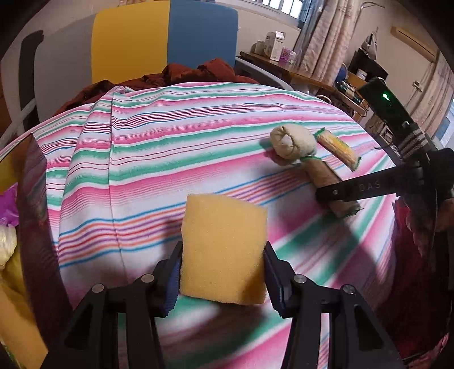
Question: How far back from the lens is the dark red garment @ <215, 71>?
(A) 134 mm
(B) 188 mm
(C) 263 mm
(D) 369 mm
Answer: D

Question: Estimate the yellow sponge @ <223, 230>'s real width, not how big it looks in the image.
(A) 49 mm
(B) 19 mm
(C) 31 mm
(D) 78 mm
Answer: A

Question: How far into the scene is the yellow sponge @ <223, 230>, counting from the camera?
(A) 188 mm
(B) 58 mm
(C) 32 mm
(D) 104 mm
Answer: D

